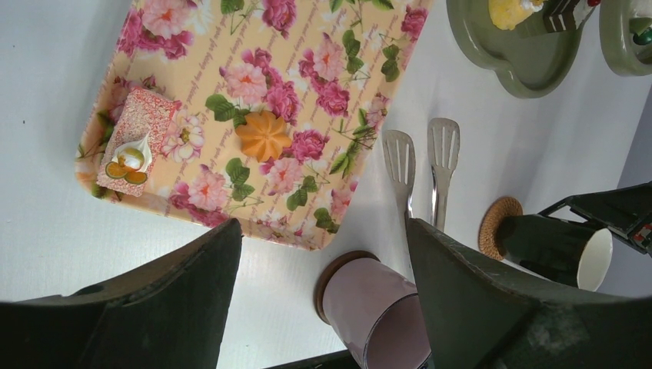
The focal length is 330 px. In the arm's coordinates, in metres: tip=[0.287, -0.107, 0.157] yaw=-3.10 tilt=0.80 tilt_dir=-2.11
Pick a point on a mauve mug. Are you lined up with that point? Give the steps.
Mauve mug: pixel (372, 307)
Where the gripper would land if lowered straight down: (239, 171)
Gap right in the picture ≈ 0.083 m
Gap up in the picture ≈ -0.113 m
Picture right, in the arm's axes = (cos(yaw), sin(yaw)) = (cos(-3.10), sin(-3.10)) = (-0.999, -0.042)
Picture up, in the arm's axes = (-sin(yaw), cos(yaw)) = (0.042, -0.999)
Move = gap right × picture right + gap up × picture up = 0.083 × (-0.999, -0.042) + (-0.113) × (0.042, -0.999) = (-0.088, 0.109) m
New position = tip + move = (0.287, -0.107) + (-0.088, 0.109) = (0.199, 0.002) m
Distance to move = √((-0.088)² + 0.109²) = 0.140 m
Lined up (within 0.02 m)? 0.140 ≥ 0.02, so no
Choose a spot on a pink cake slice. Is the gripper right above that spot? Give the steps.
Pink cake slice: pixel (148, 113)
Where the gripper would land if lowered straight down: (239, 171)
Gap right in the picture ≈ -0.063 m
Gap up in the picture ≈ 0.049 m
Picture right, in the arm's axes = (cos(yaw), sin(yaw)) = (cos(-3.10), sin(-3.10)) = (-0.999, -0.042)
Picture up, in the arm's axes = (-sin(yaw), cos(yaw)) = (0.042, -0.999)
Move = gap right × picture right + gap up × picture up = -0.063 × (-0.999, -0.042) + 0.049 × (0.042, -0.999) = (0.065, -0.046) m
New position = tip + move = (0.287, -0.107) + (0.065, -0.046) = (0.352, -0.153) m
Distance to move = √(0.065² + (-0.046)²) = 0.080 m
Lined up (within 0.02 m)? 0.080 ≥ 0.02, so no
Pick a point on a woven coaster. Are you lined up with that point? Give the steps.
Woven coaster: pixel (506, 207)
Where the gripper would land if lowered straight down: (239, 171)
Gap right in the picture ≈ 0.374 m
Gap up in the picture ≈ -0.092 m
Picture right, in the arm's axes = (cos(yaw), sin(yaw)) = (cos(-3.10), sin(-3.10)) = (-0.999, -0.042)
Picture up, in the arm's axes = (-sin(yaw), cos(yaw)) = (0.042, -0.999)
Move = gap right × picture right + gap up × picture up = 0.374 × (-0.999, -0.042) + (-0.092) × (0.042, -0.999) = (-0.377, 0.076) m
New position = tip + move = (0.287, -0.107) + (-0.377, 0.076) = (-0.090, -0.031) m
Distance to move = √((-0.377)² + 0.076²) = 0.385 m
Lined up (within 0.02 m)? 0.385 ≥ 0.02, so no
